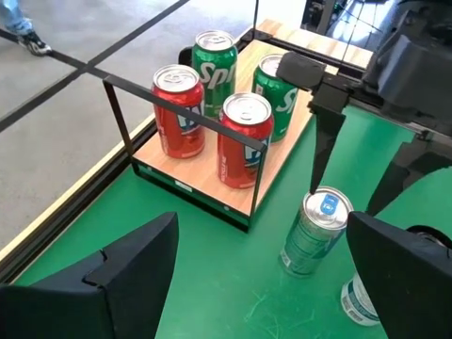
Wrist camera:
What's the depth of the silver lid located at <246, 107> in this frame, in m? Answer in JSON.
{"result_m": 0.353}
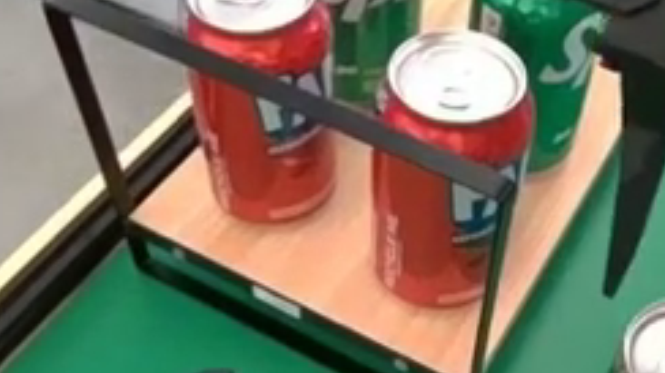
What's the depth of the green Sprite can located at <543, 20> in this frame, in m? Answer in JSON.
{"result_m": 0.400}
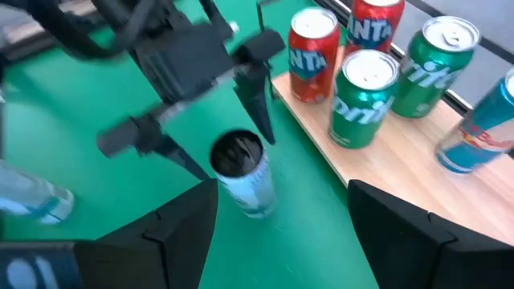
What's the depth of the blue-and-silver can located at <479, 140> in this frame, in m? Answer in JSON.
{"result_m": 0.267}
